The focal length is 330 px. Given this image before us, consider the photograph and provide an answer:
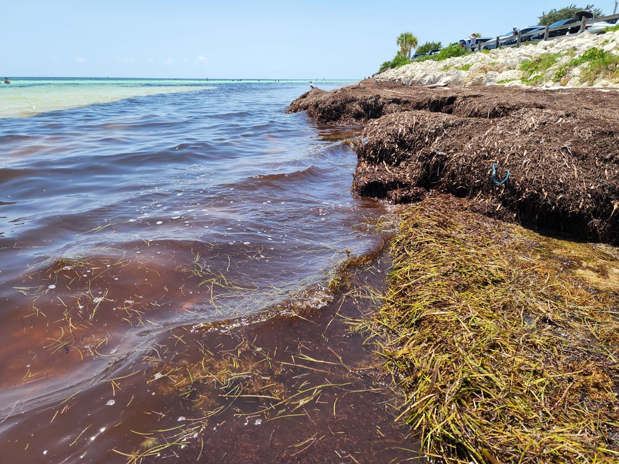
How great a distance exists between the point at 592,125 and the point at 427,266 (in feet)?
11.3

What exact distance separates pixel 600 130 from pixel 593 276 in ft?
7.81

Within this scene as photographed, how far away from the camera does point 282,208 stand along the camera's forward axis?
18.5 feet

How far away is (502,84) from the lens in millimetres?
15656

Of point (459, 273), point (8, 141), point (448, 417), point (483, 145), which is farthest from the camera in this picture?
point (8, 141)

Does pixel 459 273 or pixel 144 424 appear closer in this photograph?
pixel 144 424

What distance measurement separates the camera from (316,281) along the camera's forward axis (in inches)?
137

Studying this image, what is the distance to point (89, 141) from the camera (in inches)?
409

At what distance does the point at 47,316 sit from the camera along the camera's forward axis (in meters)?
3.03

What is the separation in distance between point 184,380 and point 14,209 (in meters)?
5.05

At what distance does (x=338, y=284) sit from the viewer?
344 cm

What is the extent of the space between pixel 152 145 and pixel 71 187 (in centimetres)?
394

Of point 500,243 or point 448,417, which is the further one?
point 500,243

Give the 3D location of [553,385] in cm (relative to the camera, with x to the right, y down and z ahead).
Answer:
(153, 97, 211)

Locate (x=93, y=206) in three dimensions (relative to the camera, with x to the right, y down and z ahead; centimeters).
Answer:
(-353, -41, 547)

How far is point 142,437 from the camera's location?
6.66 feet

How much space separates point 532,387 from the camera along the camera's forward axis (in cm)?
209

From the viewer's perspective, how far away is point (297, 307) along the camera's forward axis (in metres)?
3.12

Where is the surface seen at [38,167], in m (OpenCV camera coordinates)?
(-6.04, -1.45, 7.47)

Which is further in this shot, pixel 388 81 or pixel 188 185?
pixel 388 81

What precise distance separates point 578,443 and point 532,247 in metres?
2.48

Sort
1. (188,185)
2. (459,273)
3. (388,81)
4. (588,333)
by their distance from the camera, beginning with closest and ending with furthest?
(588,333) → (459,273) → (188,185) → (388,81)

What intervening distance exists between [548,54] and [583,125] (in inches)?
644
